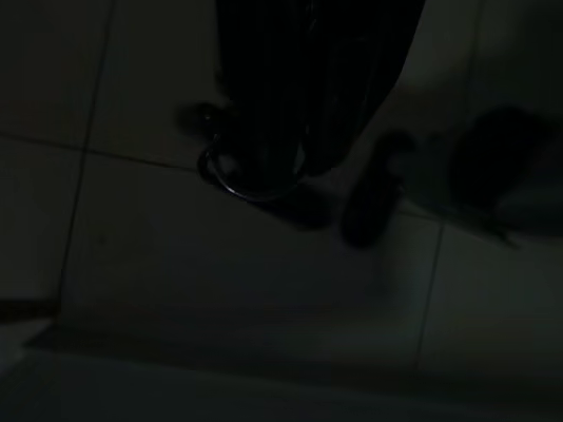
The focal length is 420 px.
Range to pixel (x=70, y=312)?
approx. 61.7 cm
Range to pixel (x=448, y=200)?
approx. 35.8 cm
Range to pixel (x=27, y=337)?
approx. 60.5 cm
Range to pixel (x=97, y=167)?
approx. 61.7 cm
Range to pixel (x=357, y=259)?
approx. 67.3 cm
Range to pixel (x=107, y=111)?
approx. 61.6 cm
